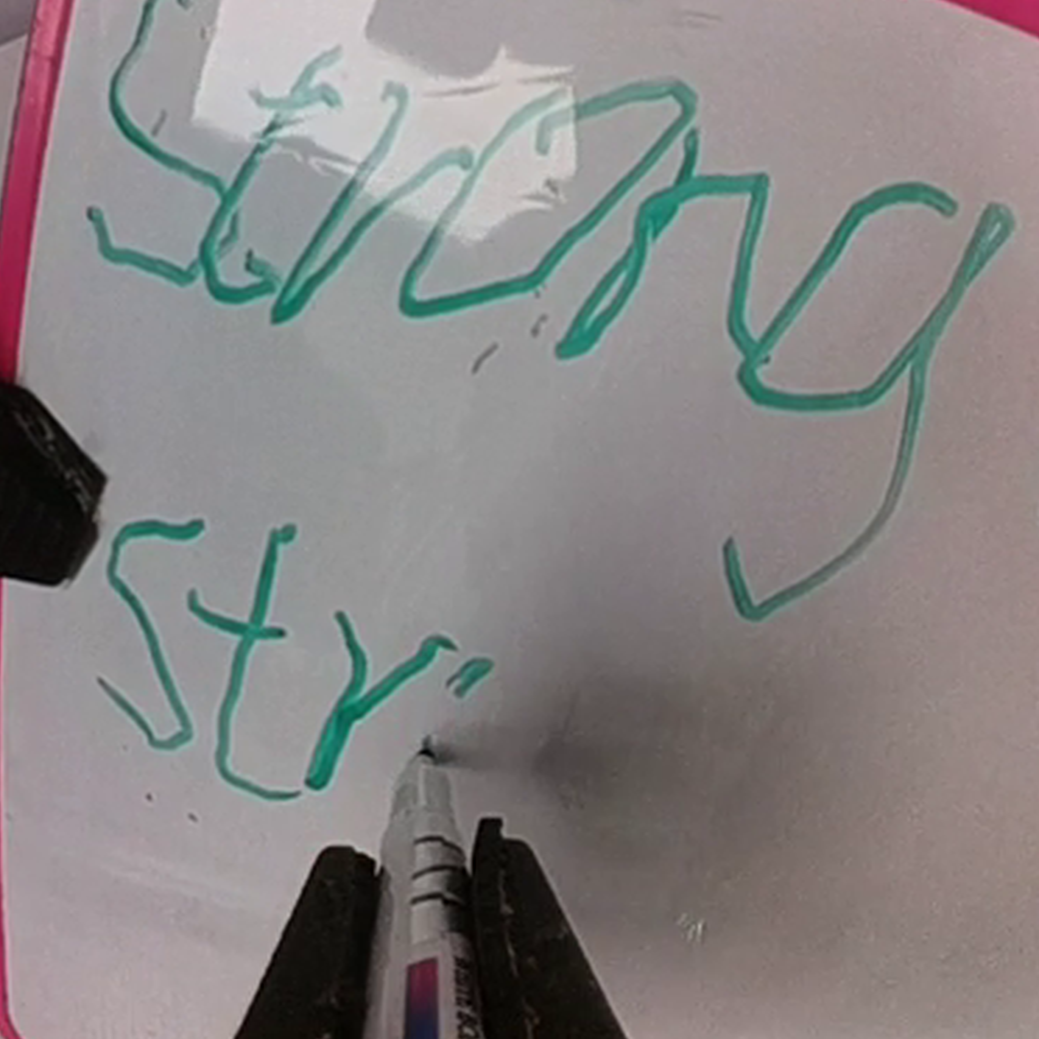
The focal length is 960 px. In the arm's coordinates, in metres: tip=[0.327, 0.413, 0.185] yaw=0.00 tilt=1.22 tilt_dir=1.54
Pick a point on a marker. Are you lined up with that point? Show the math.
Marker: pixel (439, 987)
Spot straight below the gripper: (440, 882)
Offset right in the picture: about -0.003 m
Offset up in the picture: about -0.016 m
Picture right, in the arm's axes = (cos(yaw), sin(yaw)) = (cos(0.00), sin(0.00)) = (1.000, 0.000)
Picture up, in the arm's axes = (-sin(yaw), cos(yaw)) = (0.000, 1.000)
Move = offset right * picture right + offset up * picture up = -0.003 * (1.000, 0.000) + (-0.016) * (0.000, 1.000) = (-0.003, -0.016) m
Target = tip + move = (0.327, 0.413) + (-0.003, -0.016) = (0.324, 0.397) m
Length of the move = sqrt((-0.003)^2 + (-0.016)^2) = 0.016 m
Lined up (within 0.02 m)? 0.016 < 0.02, so yes
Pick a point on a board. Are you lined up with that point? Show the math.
Board: pixel (802, 847)
Spot straight below the gripper: (440, 882)
Offset right in the picture: about 0.059 m
Offset up in the picture: about 0.011 m
Picture right, in the arm's axes = (cos(yaw), sin(yaw)) = (cos(0.00), sin(0.00)) = (1.000, 0.000)
Picture up, in the arm's axes = (-sin(yaw), cos(yaw)) = (0.000, 1.000)
Move = offset right * picture right + offset up * picture up = 0.059 * (1.000, 0.000) + 0.011 * (0.000, 1.000) = (0.059, 0.011) m
Target = tip + move = (0.327, 0.413) + (0.059, 0.011) = (0.386, 0.424) m
Length of the move = sqrt(0.059^2 + 0.011^2) = 0.060 m
Lined up (within 0.02 m)? 0.060 >= 0.02, so no
